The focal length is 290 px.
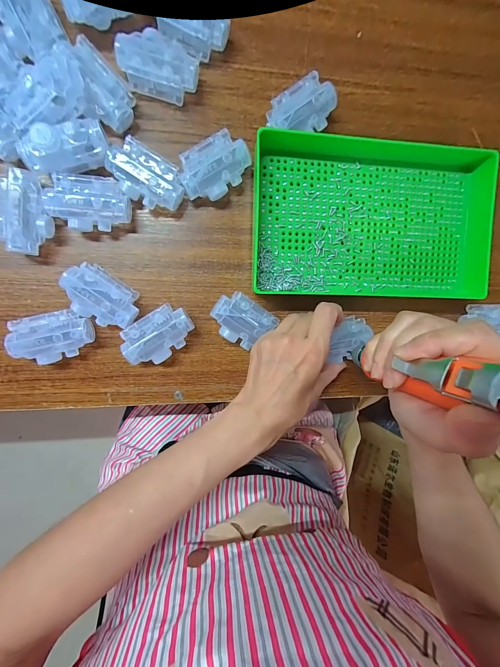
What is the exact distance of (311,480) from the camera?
0.378 m

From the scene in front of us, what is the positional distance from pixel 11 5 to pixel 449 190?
16.89 inches

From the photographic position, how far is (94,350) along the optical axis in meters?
0.296

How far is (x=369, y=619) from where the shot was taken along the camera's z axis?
0.158m

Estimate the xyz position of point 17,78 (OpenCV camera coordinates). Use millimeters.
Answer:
(-193, -211, 242)

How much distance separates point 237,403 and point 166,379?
0.301 ft

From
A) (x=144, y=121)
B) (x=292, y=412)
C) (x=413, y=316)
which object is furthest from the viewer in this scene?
(x=144, y=121)

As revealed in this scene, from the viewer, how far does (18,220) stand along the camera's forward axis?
0.252m

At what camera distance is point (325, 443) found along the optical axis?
1.418 ft

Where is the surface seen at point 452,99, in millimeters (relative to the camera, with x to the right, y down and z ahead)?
(221, -254, 318)

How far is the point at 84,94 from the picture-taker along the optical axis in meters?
0.250

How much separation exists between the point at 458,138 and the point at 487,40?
0.337 feet

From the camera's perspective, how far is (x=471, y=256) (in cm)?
31.3

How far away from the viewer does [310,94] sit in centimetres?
27.3

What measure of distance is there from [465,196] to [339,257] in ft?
0.512

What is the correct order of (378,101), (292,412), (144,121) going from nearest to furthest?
(292,412), (144,121), (378,101)

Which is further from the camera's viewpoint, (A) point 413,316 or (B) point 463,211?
(B) point 463,211

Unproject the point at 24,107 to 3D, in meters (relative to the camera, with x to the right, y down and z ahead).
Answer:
(-0.183, -0.183, 0.237)

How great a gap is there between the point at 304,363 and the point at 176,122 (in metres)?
0.263

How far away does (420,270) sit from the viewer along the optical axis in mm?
322

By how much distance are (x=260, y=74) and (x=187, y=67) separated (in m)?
0.077

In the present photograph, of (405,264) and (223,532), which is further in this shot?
(405,264)

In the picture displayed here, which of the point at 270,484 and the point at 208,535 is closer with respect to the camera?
the point at 208,535
